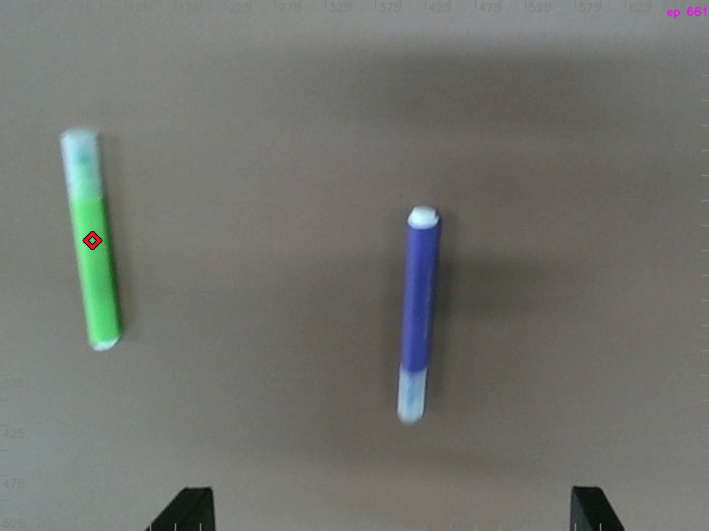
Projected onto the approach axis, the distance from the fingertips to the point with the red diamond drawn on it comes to 17.4 cm.
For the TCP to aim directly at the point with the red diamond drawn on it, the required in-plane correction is 17.8 cm to the left and 6.5 cm up.
